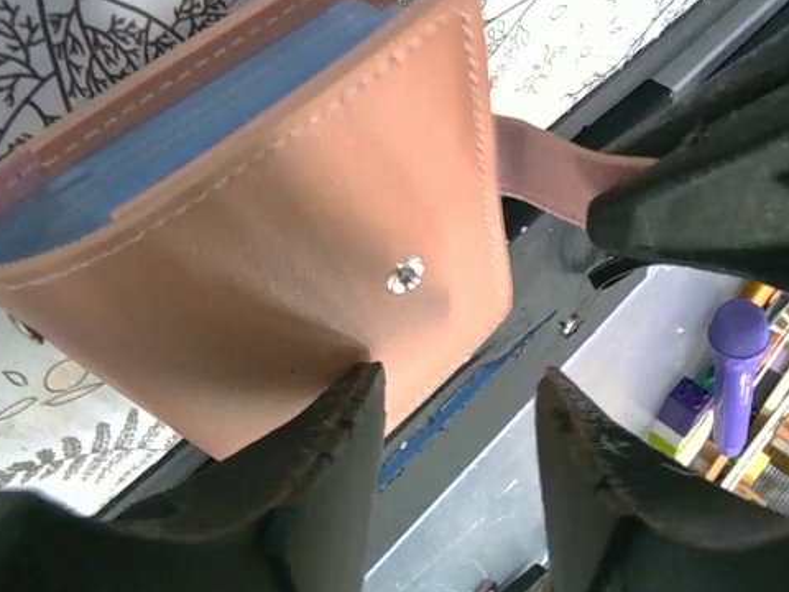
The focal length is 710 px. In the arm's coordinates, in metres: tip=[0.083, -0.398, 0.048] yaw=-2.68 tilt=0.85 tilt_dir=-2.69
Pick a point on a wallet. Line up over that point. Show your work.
Wallet: at (237, 232)
Going straight down, the gripper lands at: (416, 348)
Gap right in the image ≈ -0.029 m
Gap up in the image ≈ 0.058 m
Image right, in the arm's axes = (cos(yaw), sin(yaw)) = (cos(-2.68), sin(-2.68)) = (-0.895, -0.445)
Image up, in the arm's axes = (-sin(yaw), cos(yaw)) = (0.445, -0.895)
Move = gap right * image right + gap up * image up = -0.029 * (-0.895, -0.445) + 0.058 * (0.445, -0.895) = (0.052, -0.039) m
Target = tip + move = (0.083, -0.398) + (0.052, -0.039) = (0.135, -0.437) m
Distance to move = sqrt(0.052^2 + (-0.039)^2) = 0.065 m
Lined up before moving (within 0.02 m)? 0.065 >= 0.02, so no
